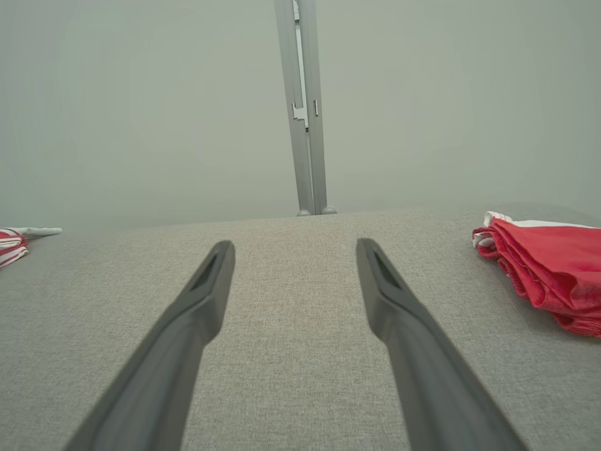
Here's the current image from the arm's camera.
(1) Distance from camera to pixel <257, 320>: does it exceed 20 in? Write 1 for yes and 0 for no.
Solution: 0
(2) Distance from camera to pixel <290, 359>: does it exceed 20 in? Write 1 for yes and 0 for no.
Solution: 0
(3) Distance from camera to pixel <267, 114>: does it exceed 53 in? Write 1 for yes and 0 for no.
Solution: 0
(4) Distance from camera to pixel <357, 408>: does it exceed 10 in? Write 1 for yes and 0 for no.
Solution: 0
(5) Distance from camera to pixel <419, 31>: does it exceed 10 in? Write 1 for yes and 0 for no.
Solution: 1
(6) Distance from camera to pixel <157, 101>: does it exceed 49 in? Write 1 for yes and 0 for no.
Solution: 0
